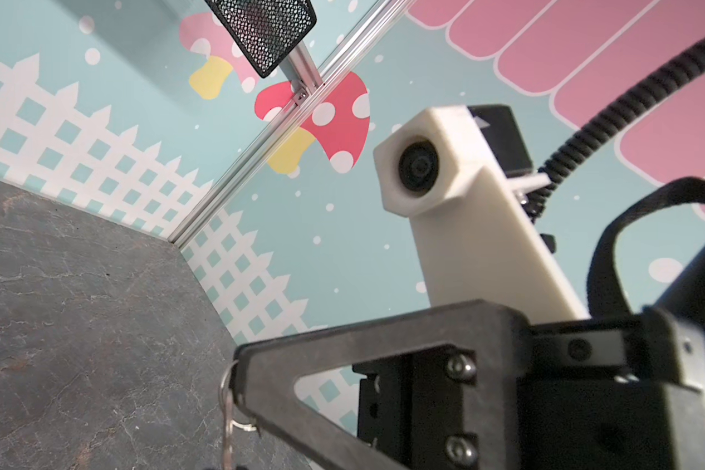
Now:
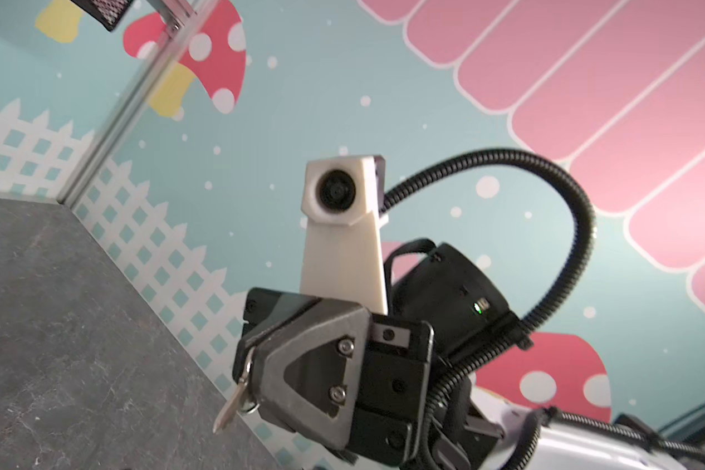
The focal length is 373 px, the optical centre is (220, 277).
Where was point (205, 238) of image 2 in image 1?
[307, 292]
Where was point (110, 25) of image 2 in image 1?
[263, 73]
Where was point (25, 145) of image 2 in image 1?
[154, 184]
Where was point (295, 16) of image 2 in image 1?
[425, 89]
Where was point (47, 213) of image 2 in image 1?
[160, 247]
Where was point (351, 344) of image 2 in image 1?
moved
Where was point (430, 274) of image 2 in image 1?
moved
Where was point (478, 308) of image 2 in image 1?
moved
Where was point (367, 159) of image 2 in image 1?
moved
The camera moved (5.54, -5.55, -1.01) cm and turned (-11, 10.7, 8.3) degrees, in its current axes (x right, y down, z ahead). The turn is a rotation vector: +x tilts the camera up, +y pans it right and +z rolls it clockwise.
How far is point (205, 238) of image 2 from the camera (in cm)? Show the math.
Match in image 1: (307, 292)
Lens distortion: small
With the camera's turn undone = (307, 292) rotated by (11, -10.7, -8.3) degrees = (233, 213)
Disparity in x = 233 − 205 = 28 px
Pixels from centre = 233 − 220 = 13 px
Depth = (focal length × move right − pixels from centre × move ahead) ÷ disparity = (373 × 5.54 − 13 × (-1.01)) ÷ 28 = (2066.42 − (-13.13)) ÷ 28 = 2079.55 ÷ 28 = 74.3 cm
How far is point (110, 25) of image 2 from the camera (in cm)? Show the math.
Match in image 1: (263, 73)
Lens distortion: small, but non-square pixels can throw off triangulation
Depth ≈ 42.3 cm
